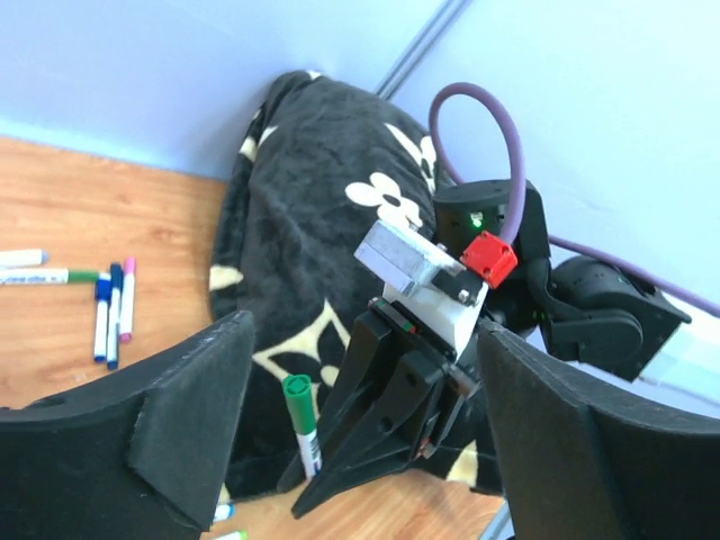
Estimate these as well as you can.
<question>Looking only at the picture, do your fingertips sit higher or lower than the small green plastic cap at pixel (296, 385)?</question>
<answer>Higher.</answer>
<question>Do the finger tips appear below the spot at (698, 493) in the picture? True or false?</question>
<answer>False.</answer>
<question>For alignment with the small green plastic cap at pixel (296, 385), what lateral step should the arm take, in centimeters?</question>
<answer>Left by 3.1 centimeters.</answer>
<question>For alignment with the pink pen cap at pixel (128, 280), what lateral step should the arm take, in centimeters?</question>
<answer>Left by 27.6 centimeters.</answer>
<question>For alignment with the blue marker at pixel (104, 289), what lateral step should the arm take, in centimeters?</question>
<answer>Left by 28.7 centimeters.</answer>
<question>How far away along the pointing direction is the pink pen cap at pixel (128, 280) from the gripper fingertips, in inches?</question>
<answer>8.9 inches.</answer>
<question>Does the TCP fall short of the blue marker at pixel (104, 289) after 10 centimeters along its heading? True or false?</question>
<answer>True.</answer>
